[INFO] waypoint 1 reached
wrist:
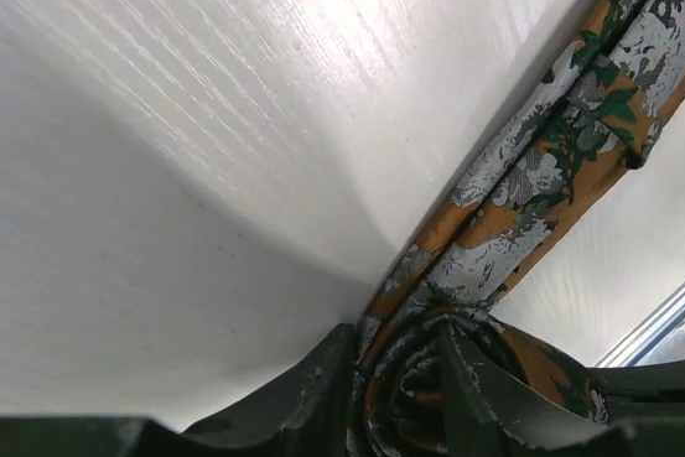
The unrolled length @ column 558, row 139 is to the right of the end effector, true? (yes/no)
yes
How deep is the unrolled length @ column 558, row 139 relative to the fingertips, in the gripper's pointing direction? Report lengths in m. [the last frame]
roughly 0.035 metres
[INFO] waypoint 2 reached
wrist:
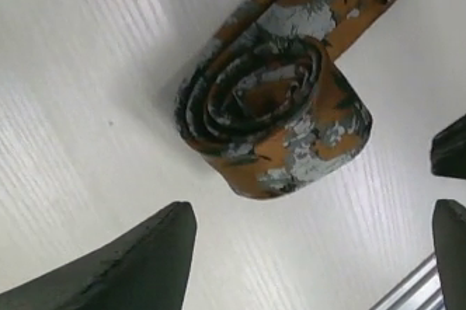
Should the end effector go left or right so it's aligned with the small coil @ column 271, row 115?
left
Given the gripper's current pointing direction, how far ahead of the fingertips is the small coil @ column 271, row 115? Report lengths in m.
roughly 0.078 metres
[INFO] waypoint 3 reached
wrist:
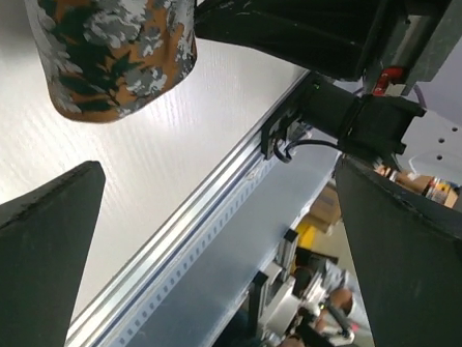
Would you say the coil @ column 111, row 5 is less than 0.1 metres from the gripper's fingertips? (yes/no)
yes
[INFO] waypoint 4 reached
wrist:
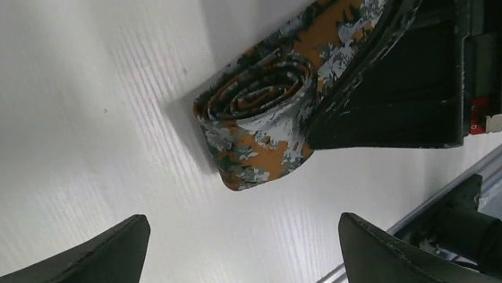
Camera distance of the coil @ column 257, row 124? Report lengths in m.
roughly 0.200 metres
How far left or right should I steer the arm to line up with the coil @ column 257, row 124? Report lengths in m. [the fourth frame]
right: 0.009 metres
